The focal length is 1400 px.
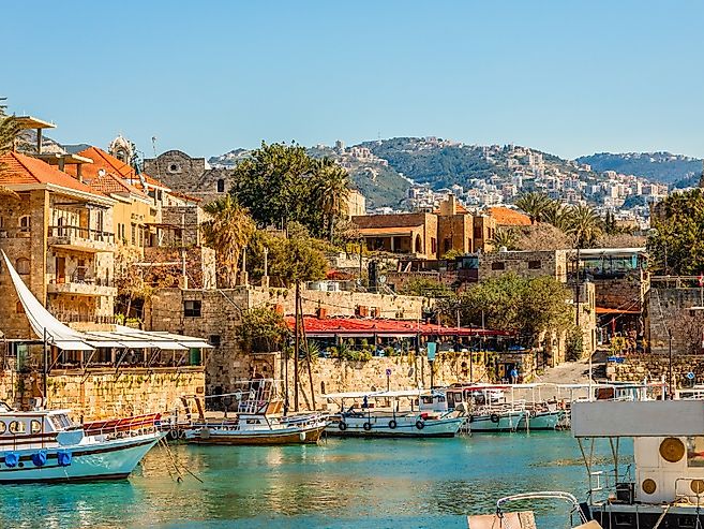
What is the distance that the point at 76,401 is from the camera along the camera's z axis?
55067 mm

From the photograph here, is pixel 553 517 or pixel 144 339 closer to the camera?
pixel 553 517

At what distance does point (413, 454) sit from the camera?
53430 mm

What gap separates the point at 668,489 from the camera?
92.1 ft

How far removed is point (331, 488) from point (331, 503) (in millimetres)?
3065

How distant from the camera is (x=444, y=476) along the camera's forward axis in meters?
45.9

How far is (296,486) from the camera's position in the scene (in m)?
43.2

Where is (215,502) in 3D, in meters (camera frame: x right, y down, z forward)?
(-3.84, 6.72, 39.53)

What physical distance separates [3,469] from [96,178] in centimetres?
3319

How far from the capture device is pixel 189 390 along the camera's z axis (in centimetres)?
6086

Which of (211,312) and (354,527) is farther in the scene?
(211,312)

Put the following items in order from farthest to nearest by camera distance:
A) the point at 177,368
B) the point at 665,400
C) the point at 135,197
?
the point at 135,197
the point at 177,368
the point at 665,400

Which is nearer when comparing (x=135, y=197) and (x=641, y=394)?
(x=641, y=394)

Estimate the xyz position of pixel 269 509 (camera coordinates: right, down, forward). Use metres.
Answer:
(-2.27, 6.73, 38.53)

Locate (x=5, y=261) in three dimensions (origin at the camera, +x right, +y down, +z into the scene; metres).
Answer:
(-14.24, -0.13, 57.83)

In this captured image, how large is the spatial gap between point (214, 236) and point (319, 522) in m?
38.3

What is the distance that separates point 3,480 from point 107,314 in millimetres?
21476

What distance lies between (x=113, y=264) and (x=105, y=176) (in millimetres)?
9904

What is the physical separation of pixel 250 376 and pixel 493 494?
2451 cm

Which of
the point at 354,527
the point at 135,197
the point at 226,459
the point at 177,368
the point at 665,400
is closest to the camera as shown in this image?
the point at 665,400

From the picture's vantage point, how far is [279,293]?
6866 centimetres

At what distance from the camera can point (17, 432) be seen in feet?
141

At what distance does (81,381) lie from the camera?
55439 mm
